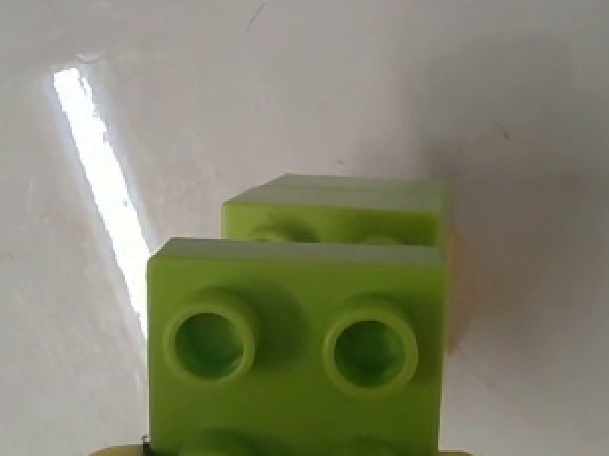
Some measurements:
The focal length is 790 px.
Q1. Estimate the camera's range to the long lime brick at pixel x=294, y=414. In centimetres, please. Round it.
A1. About 8 centimetres.

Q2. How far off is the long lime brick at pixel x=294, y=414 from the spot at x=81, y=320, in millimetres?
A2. I'd say 142 millimetres.

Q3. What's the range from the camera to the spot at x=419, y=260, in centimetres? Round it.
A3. I'd say 8 centimetres.

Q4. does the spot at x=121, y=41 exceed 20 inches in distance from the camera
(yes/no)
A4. no

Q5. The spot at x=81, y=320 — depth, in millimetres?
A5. Depth: 213 millimetres.

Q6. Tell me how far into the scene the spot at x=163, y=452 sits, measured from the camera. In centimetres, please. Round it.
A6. 9 centimetres, roughly.

